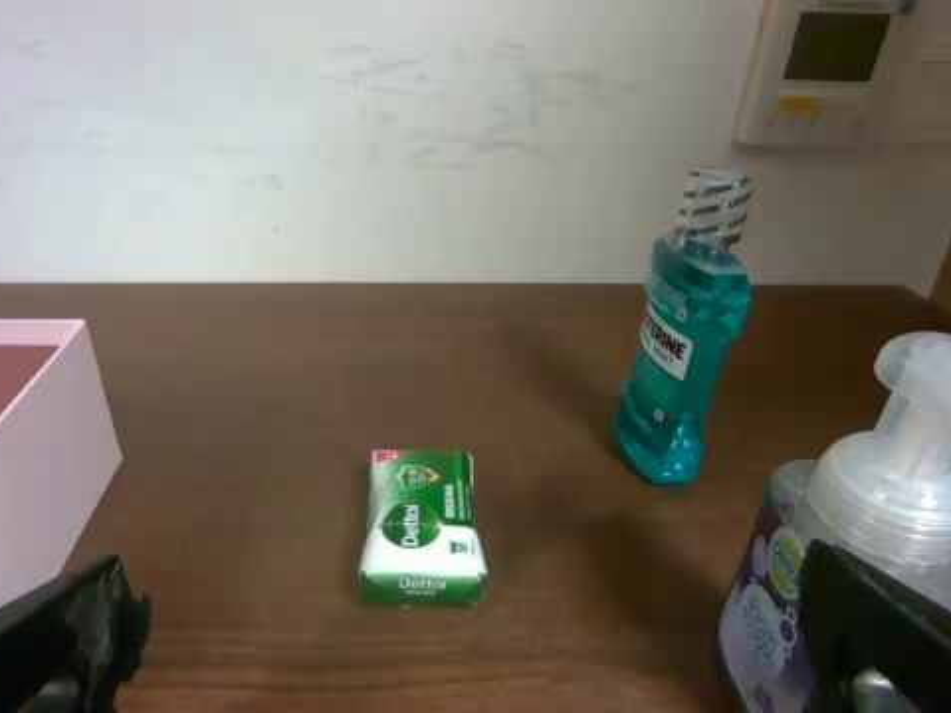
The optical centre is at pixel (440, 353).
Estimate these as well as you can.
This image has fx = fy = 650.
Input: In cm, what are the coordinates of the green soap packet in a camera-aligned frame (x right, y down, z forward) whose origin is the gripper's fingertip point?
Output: (-0.8, 6.1, 18.9)
